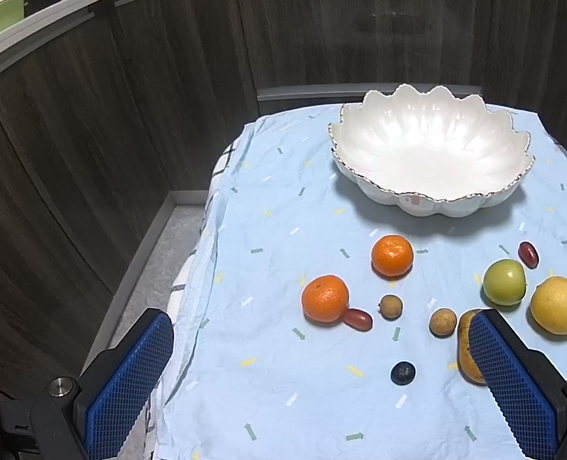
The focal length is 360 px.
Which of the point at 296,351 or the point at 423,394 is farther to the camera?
the point at 296,351

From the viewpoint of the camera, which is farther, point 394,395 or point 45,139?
point 45,139

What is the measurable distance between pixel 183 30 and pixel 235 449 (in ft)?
2.86

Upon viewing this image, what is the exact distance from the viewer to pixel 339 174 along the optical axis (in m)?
0.50

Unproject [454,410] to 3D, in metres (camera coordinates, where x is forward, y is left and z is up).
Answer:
(0.254, -0.140, -0.157)

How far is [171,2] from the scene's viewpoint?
71.8 cm

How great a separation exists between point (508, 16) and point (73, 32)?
101.6 cm

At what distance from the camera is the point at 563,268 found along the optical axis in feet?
1.05

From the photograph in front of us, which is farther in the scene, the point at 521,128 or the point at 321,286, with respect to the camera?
the point at 521,128

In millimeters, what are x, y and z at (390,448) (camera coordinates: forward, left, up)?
(244, -81, -180)

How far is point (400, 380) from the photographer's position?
0.920ft

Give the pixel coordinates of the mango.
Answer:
(466, 353)

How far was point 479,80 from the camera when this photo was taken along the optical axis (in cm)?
72.3

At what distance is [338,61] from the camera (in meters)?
0.78

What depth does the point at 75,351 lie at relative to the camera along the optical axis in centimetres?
74.1

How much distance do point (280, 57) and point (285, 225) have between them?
1.761ft

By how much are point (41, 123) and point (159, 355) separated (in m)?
0.76

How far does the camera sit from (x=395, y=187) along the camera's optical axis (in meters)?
0.46
